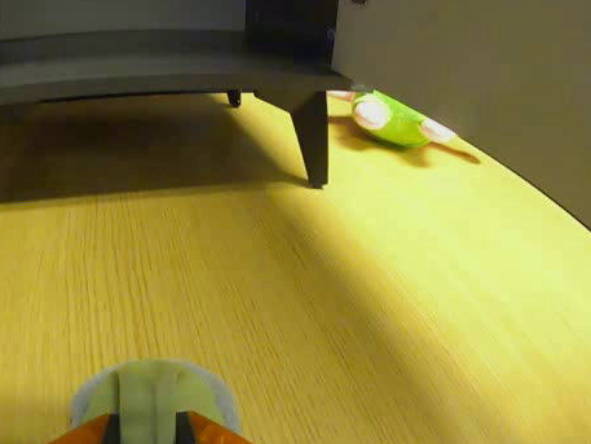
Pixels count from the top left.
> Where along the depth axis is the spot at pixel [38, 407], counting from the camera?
17.1 cm
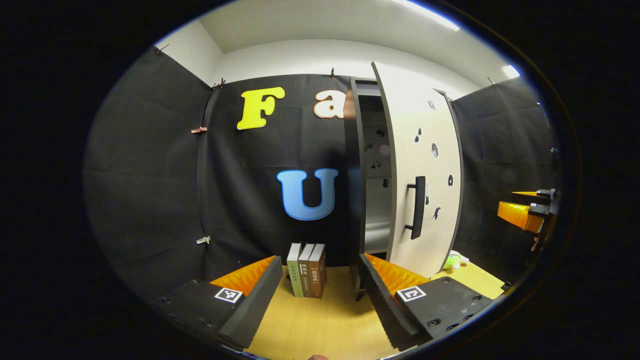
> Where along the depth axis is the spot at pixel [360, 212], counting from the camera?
45.1 cm
